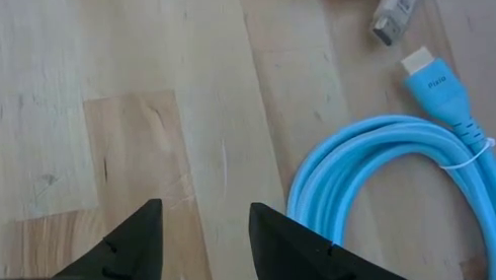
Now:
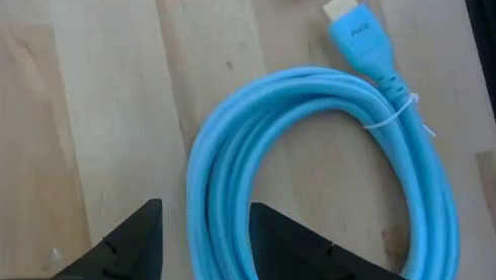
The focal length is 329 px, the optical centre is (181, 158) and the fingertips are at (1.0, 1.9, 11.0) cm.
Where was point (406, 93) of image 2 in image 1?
[483, 138]
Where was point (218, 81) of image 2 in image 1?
[308, 131]
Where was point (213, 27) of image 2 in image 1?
[302, 84]
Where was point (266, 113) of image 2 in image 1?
[355, 157]
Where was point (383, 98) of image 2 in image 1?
[460, 143]
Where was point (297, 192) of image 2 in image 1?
[382, 228]
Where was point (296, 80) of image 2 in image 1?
[379, 127]
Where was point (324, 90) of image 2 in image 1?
[405, 137]
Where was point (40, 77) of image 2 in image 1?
[166, 134]
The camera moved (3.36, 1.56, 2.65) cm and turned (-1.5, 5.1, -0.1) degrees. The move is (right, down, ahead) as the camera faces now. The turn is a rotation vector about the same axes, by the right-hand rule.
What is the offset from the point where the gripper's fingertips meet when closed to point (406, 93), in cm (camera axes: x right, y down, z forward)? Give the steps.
Match in image 1: (483, 138)
Lens distortion: small
Corrected for the turn = (483, 138) rotated by (1.5, -5.1, 0.1) degrees = (434, 132)
Parallax in y = 132 - 93 = 39 px
Pixels from centre = 132 - 158 = -26 px
Depth = (focal length · move down - pixels from centre · move ahead) / parallax = (329 · 1.56 - (-26) · 2.65) / 39 = (513.24 - (-68.9)) / 39 = 582.14 / 39 = 14.9 cm
Right of the camera = (x - centre x) · depth / focal length = (406 - 181) · 14.9 / 329 = 10.2 cm
Down from the camera = (y - centre y) · depth / focal length = (93 - 158) · 14.9 / 329 = -2.9 cm
Offset = (right, down, depth) - fingertips = (10.2, -2.9, 14.9) - (1.0, 1.9, 11.0) = (9.2, -4.8, 3.9) cm
Would closing now pinch that exact spot? no
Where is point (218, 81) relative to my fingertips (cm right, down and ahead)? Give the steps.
Match in image 1: (308, 131)
Lens distortion: small
Corrected for the turn = (308, 131) rotated by (1.5, -5.1, 0.1) degrees = (276, 123)
Parallax in x = 276 - 218 = 58 px
Pixels from centre = 276 - 181 = 95 px
Depth = (focal length · move right - pixels from centre · move ahead) / parallax = (329 · 3.36 - 95 · 2.65) / 58 = (1105.44 - 251.75) / 58 = 853.69 / 58 = 14.7 cm
Right of the camera = (x - centre x) · depth / focal length = (218 - 181) · 14.7 / 329 = 1.7 cm
Down from the camera = (y - centre y) · depth / focal length = (81 - 158) · 14.7 / 329 = -3.4 cm
Offset = (right, down, depth) - fingertips = (1.7, -3.4, 14.7) - (1.0, 1.9, 11.0) = (0.7, -5.3, 3.7) cm
Would closing now pinch that exact spot? no
